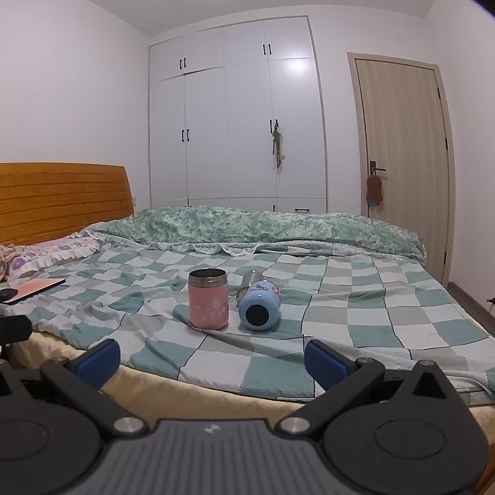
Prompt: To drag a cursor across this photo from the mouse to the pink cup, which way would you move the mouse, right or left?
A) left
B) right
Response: B) right

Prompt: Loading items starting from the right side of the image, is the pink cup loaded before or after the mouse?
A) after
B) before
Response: B) before

